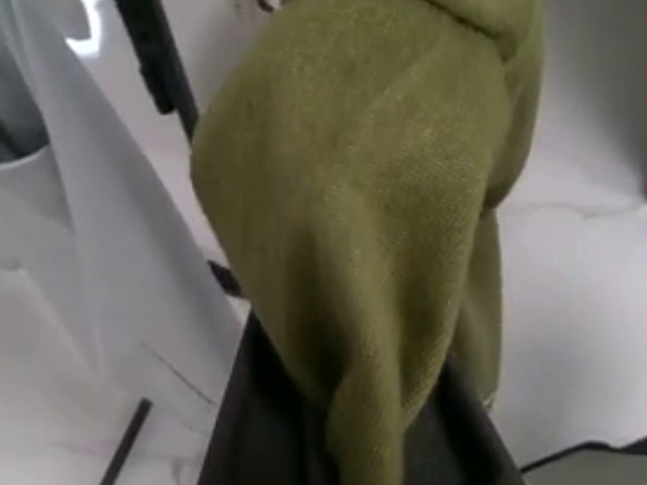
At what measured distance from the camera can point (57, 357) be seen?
4.064ft

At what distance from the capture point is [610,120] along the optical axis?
1.39m

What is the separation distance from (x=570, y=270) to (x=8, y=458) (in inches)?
36.80

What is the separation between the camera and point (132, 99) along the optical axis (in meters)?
1.54

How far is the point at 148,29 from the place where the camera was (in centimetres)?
78.4

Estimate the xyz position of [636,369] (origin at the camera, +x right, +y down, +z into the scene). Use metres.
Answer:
(0.449, 0.185, 1.129)

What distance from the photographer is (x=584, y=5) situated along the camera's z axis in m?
1.55

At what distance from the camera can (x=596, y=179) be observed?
4.340 feet

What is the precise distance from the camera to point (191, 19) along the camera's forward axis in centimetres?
163.5

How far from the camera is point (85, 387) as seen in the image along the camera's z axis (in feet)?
3.94

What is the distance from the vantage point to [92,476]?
1.12 m

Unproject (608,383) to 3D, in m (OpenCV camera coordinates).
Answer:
(0.407, 0.204, 1.123)

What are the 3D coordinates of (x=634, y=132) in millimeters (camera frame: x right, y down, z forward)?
(532, -187, 1369)
